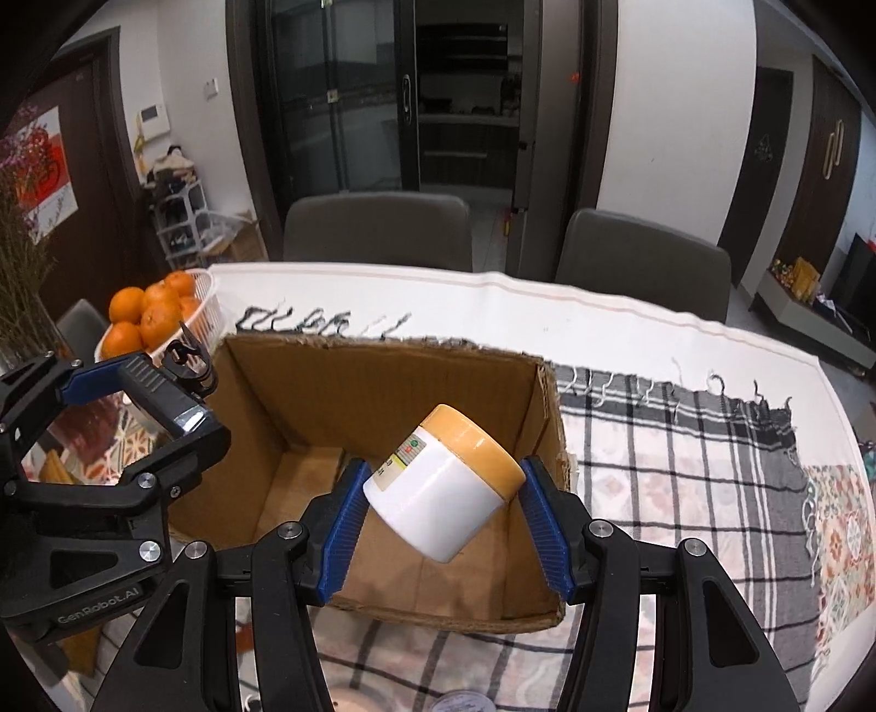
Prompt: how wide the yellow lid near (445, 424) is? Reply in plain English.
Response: Width-wise, the yellow lid near (445, 424) comes in at 0.011 m.

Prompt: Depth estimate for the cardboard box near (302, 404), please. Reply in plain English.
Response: The distance from the camera to the cardboard box near (302, 404) comes out to 0.253 m.

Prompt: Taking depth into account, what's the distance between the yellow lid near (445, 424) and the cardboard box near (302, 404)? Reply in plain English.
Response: The yellow lid near (445, 424) and the cardboard box near (302, 404) sit about 0.191 m from each other.

